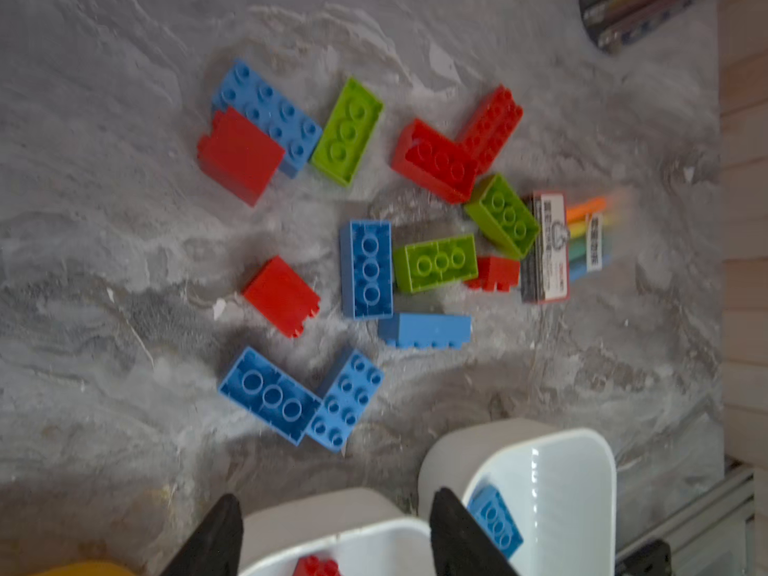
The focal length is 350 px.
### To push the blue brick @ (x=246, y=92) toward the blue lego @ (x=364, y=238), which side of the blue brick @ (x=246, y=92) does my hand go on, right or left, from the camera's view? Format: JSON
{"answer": "left"}

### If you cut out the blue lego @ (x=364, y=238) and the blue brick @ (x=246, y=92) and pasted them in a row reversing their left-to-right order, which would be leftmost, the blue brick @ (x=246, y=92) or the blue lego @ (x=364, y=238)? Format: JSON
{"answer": "the blue lego"}

